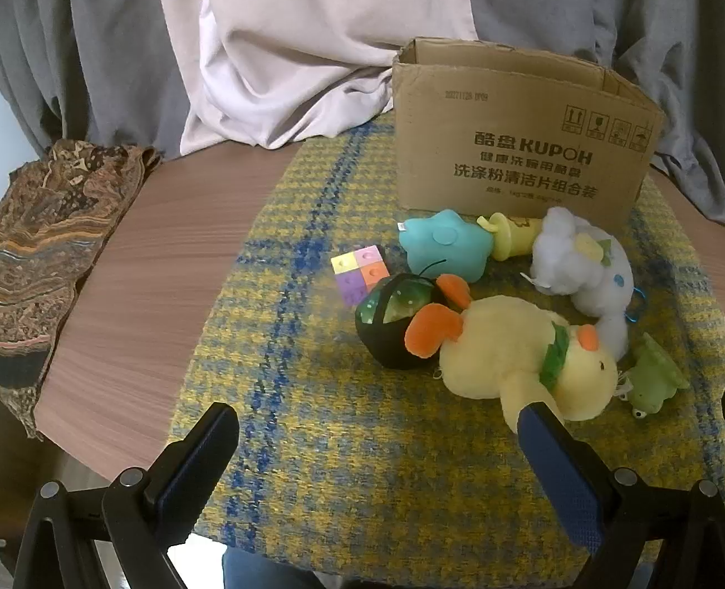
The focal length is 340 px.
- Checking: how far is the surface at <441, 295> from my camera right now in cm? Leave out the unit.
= 20.8
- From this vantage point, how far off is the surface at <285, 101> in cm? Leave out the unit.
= 43.1
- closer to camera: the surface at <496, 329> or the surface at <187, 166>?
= surface at <496, 329>
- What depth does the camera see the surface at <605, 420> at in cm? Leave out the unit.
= 18.4
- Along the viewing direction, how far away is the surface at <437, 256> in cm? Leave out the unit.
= 26.8
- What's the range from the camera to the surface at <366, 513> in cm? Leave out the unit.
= 17.7
